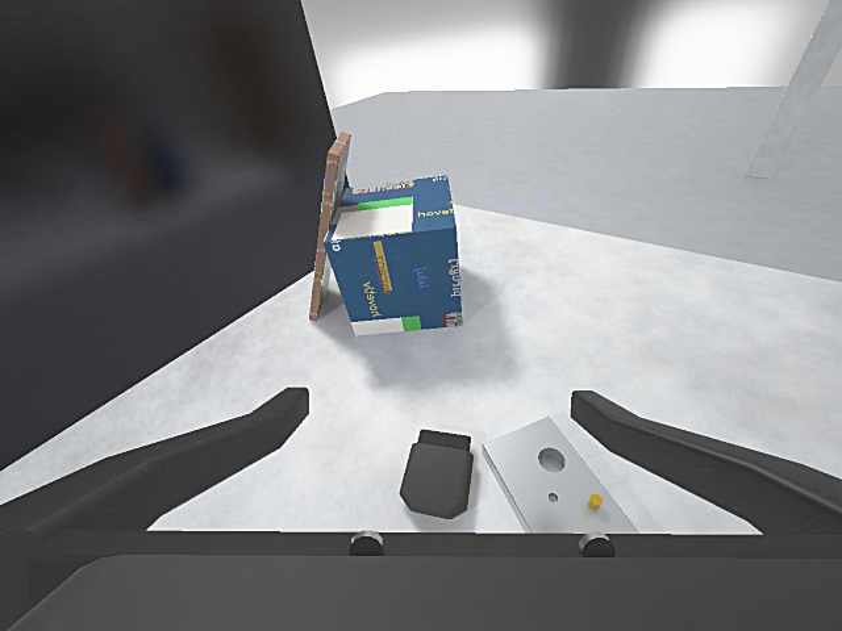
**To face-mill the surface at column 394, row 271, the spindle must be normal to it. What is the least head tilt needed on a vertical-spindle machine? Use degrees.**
90

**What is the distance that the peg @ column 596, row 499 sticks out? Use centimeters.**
0.7

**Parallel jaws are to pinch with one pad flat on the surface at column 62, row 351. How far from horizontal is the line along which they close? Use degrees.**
0

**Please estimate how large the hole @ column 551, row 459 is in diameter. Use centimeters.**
1.4

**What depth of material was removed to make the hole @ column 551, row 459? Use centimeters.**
1.0

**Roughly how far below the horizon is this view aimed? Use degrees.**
41

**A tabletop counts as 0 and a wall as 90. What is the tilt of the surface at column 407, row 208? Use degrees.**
0

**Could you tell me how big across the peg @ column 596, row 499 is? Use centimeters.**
0.6

